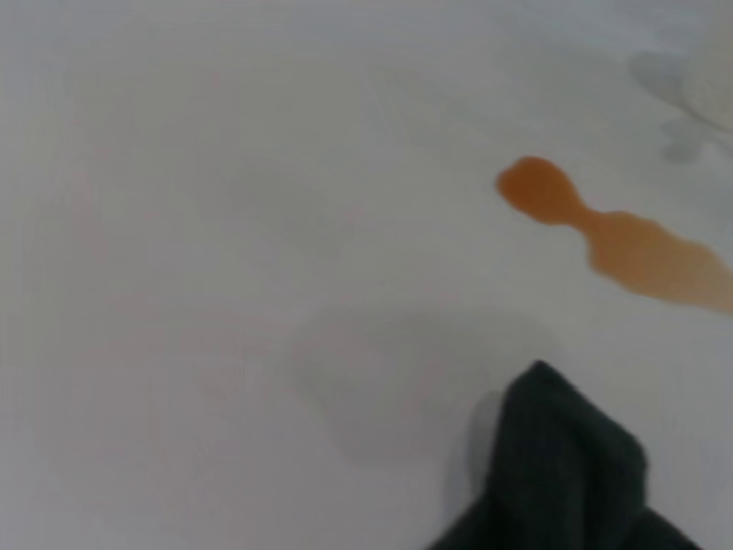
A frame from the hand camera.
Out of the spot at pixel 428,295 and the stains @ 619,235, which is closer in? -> The spot at pixel 428,295
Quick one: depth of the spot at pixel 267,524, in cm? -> 20.2cm
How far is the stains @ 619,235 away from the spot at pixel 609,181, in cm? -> 4.0cm
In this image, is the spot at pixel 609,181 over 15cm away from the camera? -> Yep
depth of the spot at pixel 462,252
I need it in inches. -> 11.7in
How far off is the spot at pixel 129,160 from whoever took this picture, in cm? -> 29.3cm
